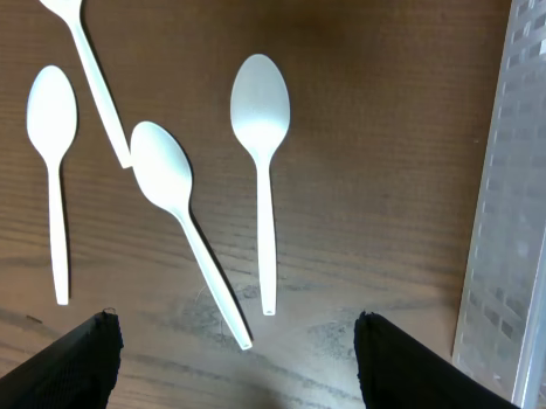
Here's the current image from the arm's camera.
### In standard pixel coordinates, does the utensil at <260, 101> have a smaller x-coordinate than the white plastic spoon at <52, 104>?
no

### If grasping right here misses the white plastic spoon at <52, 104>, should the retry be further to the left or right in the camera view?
left

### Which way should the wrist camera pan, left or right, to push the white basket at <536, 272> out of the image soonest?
left

